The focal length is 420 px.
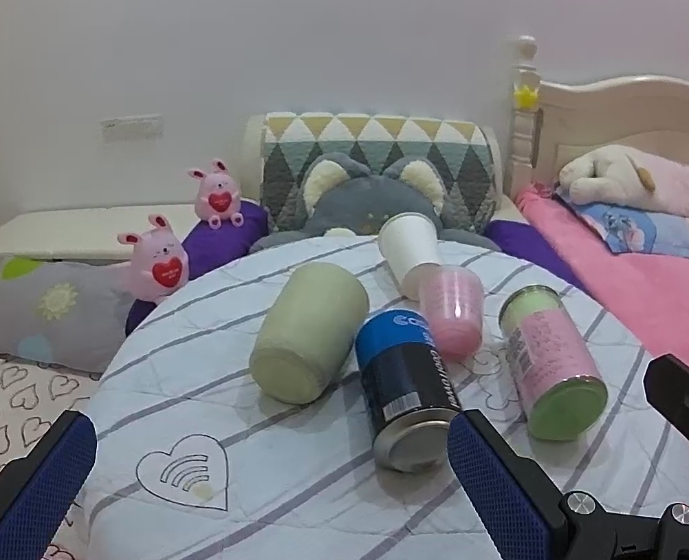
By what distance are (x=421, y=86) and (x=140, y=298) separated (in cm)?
101.2

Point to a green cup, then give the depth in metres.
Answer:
[310,331], 0.307 metres

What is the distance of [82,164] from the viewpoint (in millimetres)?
1323

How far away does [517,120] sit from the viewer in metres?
1.202

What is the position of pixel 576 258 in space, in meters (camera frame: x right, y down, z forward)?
(0.574, -0.055, 0.929)

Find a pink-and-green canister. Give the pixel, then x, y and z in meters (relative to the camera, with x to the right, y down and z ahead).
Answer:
(551,365), at (0.153, 0.060, 0.280)

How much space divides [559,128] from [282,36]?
917mm

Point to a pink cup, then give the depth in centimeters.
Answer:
(451, 310), 35.6 centimeters

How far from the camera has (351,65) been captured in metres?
1.167

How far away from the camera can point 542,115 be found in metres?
1.183

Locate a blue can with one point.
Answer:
[406,389]

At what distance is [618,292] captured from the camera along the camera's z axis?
0.793 m

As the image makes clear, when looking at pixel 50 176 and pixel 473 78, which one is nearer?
pixel 473 78

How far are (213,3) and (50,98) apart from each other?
71.5cm

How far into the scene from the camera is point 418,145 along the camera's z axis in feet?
3.720

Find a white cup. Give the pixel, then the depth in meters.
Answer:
(410, 252), 0.455 meters

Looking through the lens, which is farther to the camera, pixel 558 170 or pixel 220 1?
pixel 558 170

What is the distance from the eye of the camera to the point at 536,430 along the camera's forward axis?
28.1 cm

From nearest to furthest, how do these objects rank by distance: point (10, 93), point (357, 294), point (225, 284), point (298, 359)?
1. point (298, 359)
2. point (357, 294)
3. point (225, 284)
4. point (10, 93)

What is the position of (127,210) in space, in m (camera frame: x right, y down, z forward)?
(-0.784, -0.261, 1.391)

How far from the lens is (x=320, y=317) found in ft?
1.047

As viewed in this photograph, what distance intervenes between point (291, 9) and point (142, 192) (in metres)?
0.830
